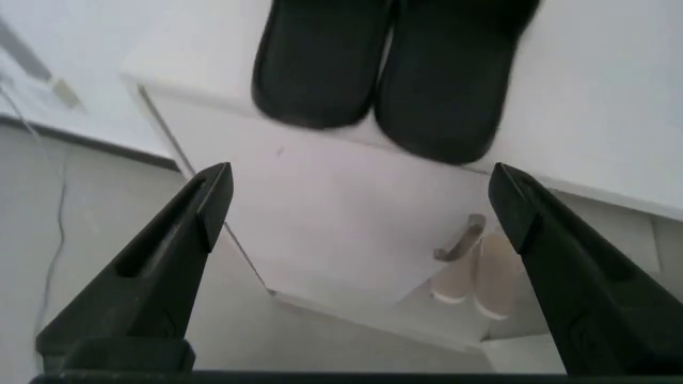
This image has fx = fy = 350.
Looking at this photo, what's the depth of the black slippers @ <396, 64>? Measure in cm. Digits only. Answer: 20.9
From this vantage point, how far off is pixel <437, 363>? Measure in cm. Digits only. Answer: 82.3
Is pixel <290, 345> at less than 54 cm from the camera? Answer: No.
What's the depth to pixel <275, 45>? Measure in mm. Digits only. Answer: 217
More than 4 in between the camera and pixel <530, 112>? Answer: Yes.
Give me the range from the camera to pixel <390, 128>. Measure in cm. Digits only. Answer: 20.8
